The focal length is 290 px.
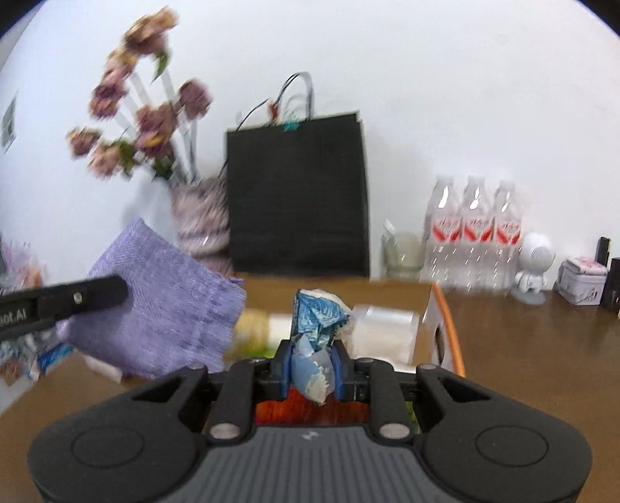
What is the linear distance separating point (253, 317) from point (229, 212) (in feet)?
0.814

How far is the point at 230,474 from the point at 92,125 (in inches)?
42.16

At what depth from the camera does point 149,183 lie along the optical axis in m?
0.664

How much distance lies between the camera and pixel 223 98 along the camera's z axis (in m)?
0.524

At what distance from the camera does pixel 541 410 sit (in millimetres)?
219

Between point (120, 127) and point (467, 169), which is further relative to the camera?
point (120, 127)

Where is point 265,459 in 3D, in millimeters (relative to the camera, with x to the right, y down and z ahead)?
(-9, 35, 47)

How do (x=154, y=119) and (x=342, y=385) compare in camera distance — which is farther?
(x=154, y=119)

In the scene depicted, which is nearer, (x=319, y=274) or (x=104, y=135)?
(x=319, y=274)

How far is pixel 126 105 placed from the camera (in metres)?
0.585

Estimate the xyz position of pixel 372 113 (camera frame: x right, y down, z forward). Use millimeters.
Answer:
(115, -310, 468)

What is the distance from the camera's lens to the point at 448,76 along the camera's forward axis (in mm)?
395

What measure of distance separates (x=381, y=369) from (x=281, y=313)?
39.1 cm

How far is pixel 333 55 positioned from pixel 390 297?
0.472 metres

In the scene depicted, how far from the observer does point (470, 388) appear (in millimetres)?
72

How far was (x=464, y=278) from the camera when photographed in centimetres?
50.4

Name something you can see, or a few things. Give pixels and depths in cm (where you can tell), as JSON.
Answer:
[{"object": "white roll", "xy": [387, 332], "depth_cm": 32.2}, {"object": "glass jar", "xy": [403, 252]}, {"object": "tin", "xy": [583, 280]}, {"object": "box", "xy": [445, 309], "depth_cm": 31.6}, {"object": "white figurine", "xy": [534, 266], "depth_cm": 42.0}]

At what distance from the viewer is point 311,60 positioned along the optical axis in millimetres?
450
